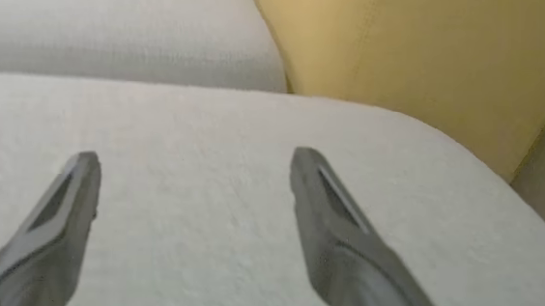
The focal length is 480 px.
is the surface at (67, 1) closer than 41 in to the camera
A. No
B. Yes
B
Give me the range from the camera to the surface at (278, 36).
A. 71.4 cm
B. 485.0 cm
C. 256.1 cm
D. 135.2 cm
A
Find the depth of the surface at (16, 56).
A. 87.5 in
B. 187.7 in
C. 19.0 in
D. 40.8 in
C
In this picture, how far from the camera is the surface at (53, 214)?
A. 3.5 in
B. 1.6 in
A
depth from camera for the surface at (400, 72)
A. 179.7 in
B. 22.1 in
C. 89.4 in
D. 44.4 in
B
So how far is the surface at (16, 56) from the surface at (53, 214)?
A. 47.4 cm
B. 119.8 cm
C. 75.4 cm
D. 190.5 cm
A
